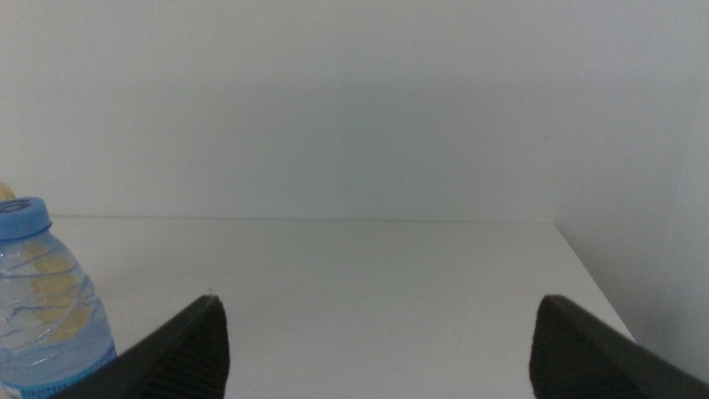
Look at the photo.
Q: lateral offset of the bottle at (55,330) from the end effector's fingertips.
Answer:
Left: 17.2 centimeters.
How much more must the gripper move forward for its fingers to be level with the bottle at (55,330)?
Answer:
Approx. 13.4 centimeters.
